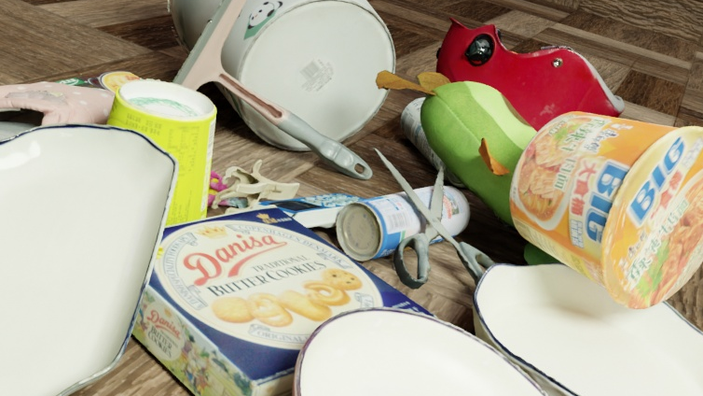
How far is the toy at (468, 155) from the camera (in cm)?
84.0
